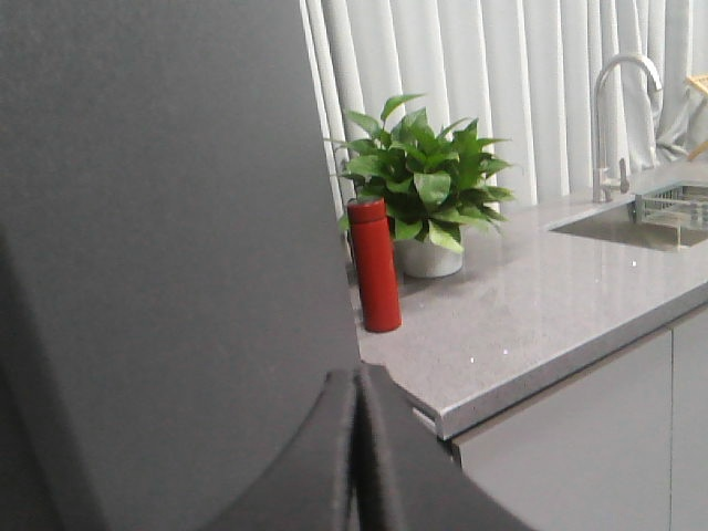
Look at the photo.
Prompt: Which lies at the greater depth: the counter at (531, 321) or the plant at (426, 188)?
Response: plant

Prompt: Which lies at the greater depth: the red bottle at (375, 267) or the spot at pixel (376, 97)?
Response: spot at pixel (376, 97)

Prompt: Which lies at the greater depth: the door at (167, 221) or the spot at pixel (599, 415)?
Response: spot at pixel (599, 415)

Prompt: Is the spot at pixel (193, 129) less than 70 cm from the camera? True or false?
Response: True.

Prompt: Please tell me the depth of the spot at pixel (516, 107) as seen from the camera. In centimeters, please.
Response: 154.6

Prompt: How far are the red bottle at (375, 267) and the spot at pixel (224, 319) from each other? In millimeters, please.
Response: 530

